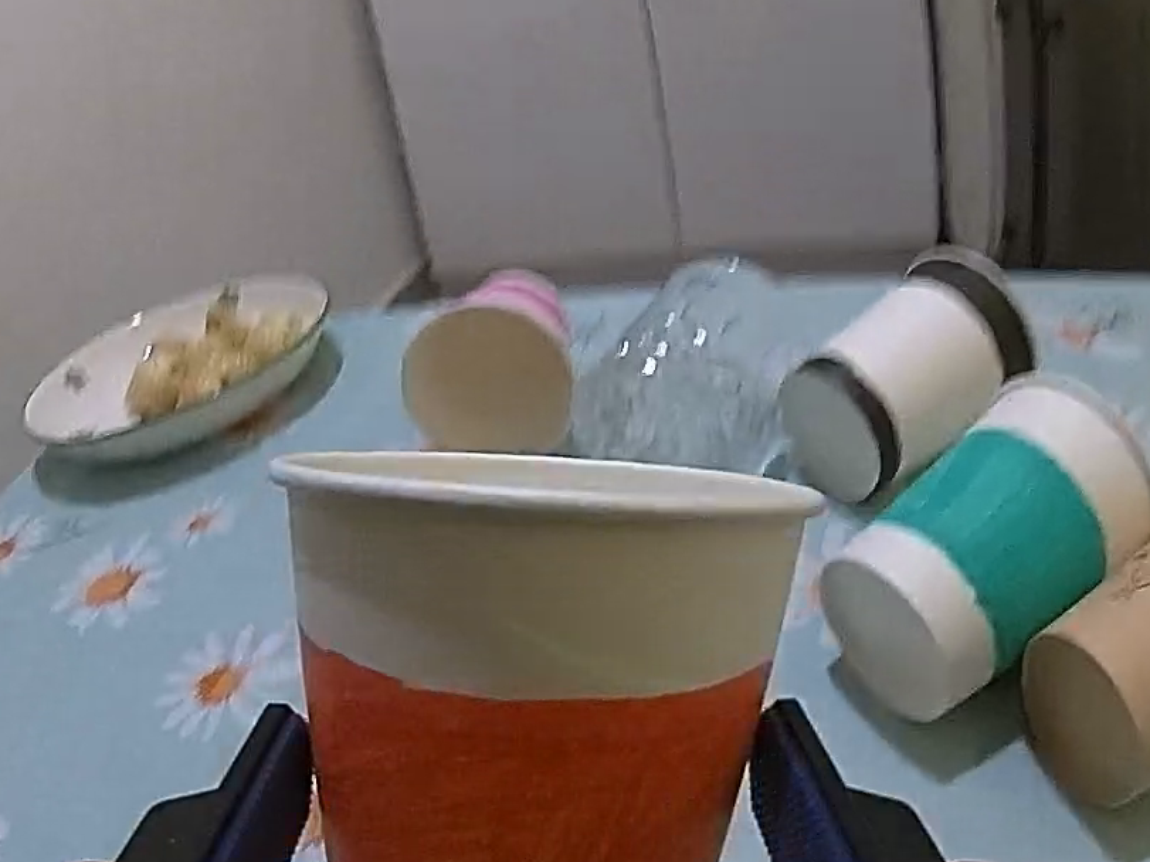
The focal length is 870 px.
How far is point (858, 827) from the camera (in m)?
0.09
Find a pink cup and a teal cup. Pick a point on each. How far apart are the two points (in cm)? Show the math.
Pink cup: pixel (487, 374), depth ≈ 36.0 cm
Teal cup: pixel (990, 545), depth ≈ 20.2 cm
Offset in the image plane ≈ 15.0 cm
Depth offset = 36.0 - 20.2 = 15.8 cm
Distance = √(offset in the image plane² + depth offset²) = √(15.0² + 15.8²) = 21.8 cm
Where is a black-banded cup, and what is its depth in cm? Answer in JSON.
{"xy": [905, 389], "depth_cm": 28.5}
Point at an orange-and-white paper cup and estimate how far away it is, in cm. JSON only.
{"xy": [536, 800], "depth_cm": 9.5}
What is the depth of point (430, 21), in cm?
142.4
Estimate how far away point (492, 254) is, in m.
1.68
